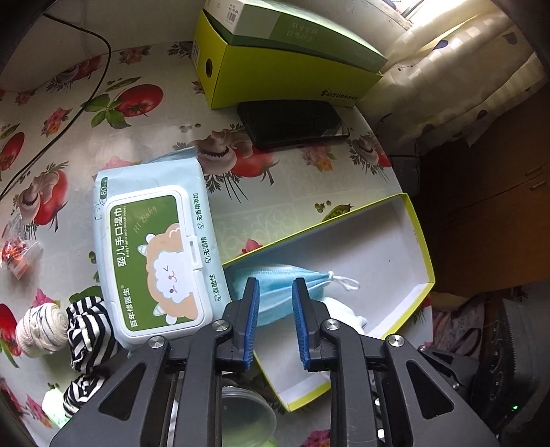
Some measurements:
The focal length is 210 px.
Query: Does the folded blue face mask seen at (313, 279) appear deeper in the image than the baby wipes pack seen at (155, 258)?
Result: yep
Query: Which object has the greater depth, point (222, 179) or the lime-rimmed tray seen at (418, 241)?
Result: lime-rimmed tray seen at (418, 241)
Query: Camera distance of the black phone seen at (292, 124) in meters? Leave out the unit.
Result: 0.254
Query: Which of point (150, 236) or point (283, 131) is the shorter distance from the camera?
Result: point (150, 236)
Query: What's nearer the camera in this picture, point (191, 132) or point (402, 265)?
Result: point (191, 132)
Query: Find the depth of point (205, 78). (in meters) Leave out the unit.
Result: 0.210
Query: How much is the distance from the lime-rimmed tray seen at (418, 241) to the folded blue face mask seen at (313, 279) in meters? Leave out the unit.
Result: 0.209
